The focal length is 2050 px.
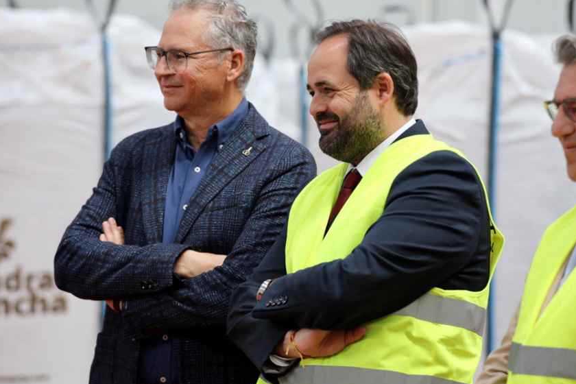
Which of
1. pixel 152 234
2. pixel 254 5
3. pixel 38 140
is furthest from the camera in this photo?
pixel 254 5

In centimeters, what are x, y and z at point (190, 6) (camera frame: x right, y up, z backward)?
(-21, 39, -432)

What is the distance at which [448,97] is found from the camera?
20.9ft

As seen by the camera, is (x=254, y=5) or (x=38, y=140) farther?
(x=254, y=5)

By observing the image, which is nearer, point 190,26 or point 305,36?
point 190,26

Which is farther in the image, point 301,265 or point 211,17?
point 211,17

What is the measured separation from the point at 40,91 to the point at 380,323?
11.1 feet

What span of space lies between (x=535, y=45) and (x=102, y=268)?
105 inches

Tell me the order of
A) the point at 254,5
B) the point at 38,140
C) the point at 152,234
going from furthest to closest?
the point at 254,5
the point at 38,140
the point at 152,234

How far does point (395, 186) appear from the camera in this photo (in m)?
3.38

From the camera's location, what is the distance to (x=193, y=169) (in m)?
4.26

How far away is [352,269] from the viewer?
3.17 metres

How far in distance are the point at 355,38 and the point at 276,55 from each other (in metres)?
6.54

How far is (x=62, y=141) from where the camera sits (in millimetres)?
6529

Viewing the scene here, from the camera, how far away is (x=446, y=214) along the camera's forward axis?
10.8 feet

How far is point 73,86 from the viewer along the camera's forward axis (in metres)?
6.54

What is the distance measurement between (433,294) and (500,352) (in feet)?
0.93

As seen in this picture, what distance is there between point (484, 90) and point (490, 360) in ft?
9.27

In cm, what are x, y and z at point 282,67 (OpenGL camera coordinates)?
(-2, 47, -770)

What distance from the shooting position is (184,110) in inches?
168

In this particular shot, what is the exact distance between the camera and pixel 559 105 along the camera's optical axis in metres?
3.19

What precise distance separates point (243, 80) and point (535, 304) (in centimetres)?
134

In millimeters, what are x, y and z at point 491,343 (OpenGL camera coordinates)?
(632, -473, -6379)
